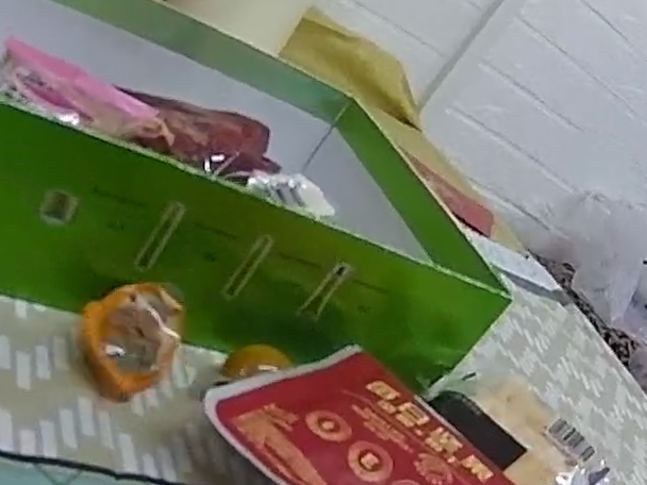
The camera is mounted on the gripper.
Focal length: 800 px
[request] Does a band rising from the image's bottom edge touch the small orange snack near [130, 336] before it touches the dark red packet near [204, 129]?
[reply] yes
[request] Reading the picture as a north-up map, is the small orange snack near [130, 336] further south than the pink packet near [66, 86]?
[reply] yes
[request] If I flick the green box near [151, 235] sideways toward whichever left-or-right border of the image is closest, does it go right or left?
[reply] left
